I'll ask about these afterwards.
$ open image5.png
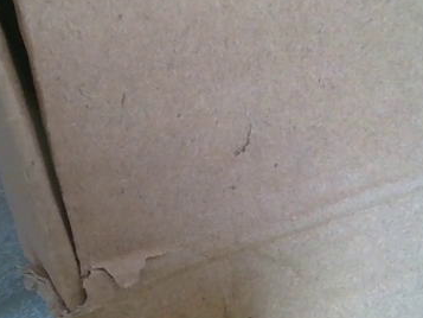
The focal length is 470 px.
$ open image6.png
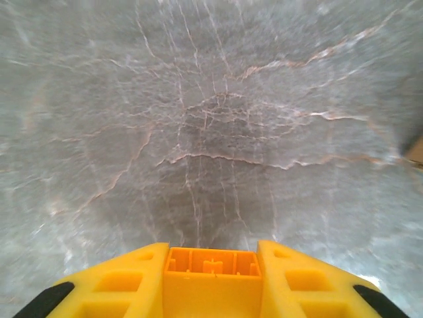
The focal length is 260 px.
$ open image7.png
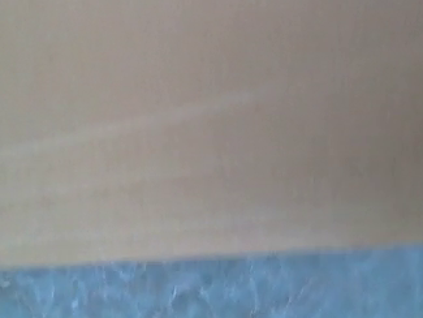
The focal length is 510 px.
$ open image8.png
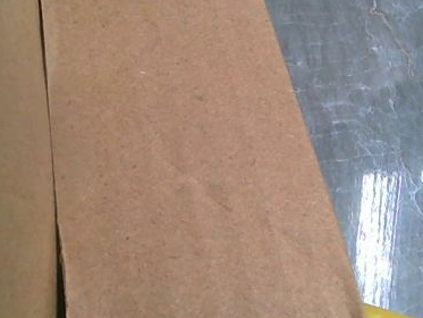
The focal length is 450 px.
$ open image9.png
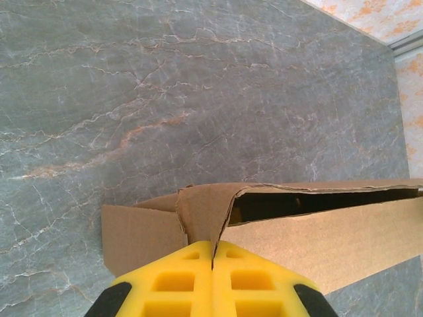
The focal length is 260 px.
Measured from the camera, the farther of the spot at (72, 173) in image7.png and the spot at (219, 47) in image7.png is the spot at (72, 173) in image7.png.
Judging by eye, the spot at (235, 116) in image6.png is 112mm from the camera.
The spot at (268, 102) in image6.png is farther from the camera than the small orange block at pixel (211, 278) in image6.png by 40mm.
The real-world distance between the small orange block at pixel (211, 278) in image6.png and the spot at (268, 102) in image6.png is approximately 73mm.
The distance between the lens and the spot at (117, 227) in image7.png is 194mm.
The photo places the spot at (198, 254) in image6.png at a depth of 80mm.
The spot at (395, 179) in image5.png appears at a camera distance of 104mm.
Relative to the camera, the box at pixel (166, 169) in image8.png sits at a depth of 80mm.
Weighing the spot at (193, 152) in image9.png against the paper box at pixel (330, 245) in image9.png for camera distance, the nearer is the paper box at pixel (330, 245) in image9.png.
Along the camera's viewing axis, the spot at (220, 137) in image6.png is 113mm out.
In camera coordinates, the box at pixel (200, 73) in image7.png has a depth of 176mm.
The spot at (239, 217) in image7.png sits 164mm from the camera.
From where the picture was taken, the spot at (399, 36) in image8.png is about 327mm away.
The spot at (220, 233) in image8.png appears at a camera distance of 76mm.
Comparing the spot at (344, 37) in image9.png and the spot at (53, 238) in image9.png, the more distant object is the spot at (344, 37) in image9.png.
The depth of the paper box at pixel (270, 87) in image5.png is 85mm.
